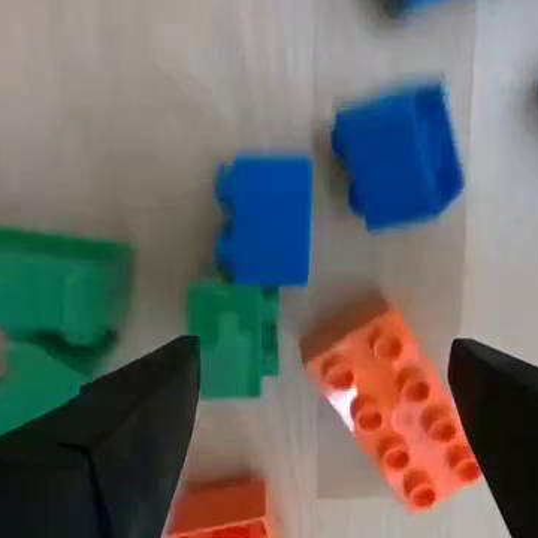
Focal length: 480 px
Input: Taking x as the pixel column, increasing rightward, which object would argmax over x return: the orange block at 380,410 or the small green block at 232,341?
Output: the orange block
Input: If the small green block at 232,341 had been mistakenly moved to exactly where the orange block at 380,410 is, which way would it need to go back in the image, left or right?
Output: left
